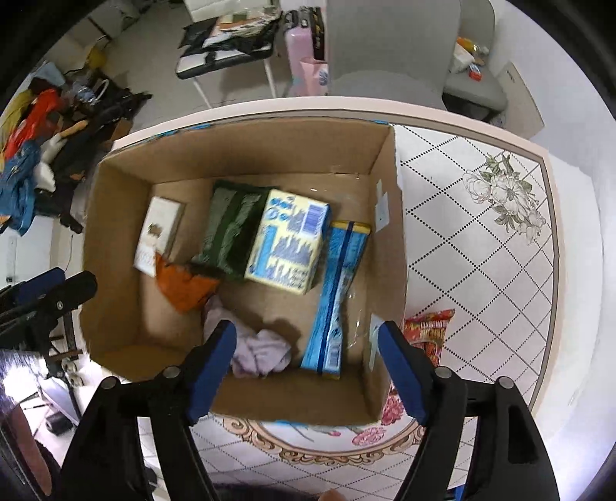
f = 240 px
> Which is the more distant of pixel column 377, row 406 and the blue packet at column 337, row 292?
The blue packet at column 337, row 292.
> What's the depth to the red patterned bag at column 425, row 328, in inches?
9.3 in.
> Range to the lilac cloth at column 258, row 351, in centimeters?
22.7 cm.
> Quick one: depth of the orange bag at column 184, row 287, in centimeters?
23.4 cm.
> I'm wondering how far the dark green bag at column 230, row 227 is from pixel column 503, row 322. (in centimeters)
39.3 cm.
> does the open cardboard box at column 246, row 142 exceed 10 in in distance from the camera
No.
